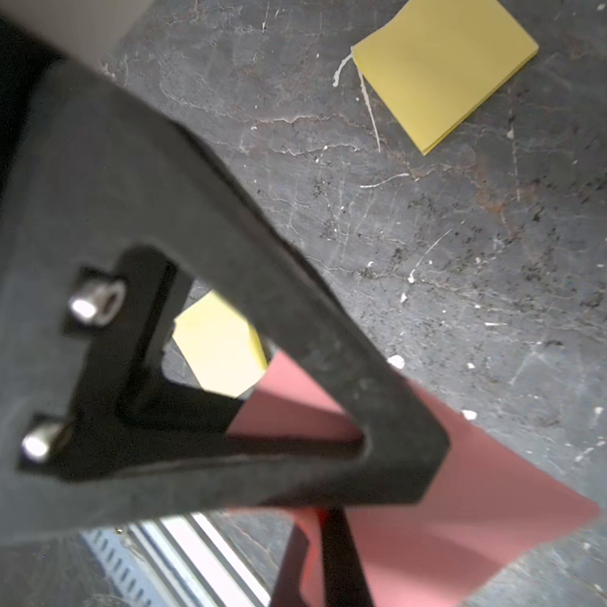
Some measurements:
Input: In 'the pink page near (435, 548) is ___ the camera than the thin yellow page near (454, 43)', which phrase, farther from or closer to, would make the sentence wrong?
(A) farther from
(B) closer to
Output: (A) farther from
Input: Consider two claims. First: the thin yellow page near (454, 43) is farther from the lens than the pink page near (435, 548). Second: the pink page near (435, 548) is farther from the lens than the thin yellow page near (454, 43). Which one is correct, the first claim or the second claim?
(A) the first claim
(B) the second claim
Output: (A) the first claim
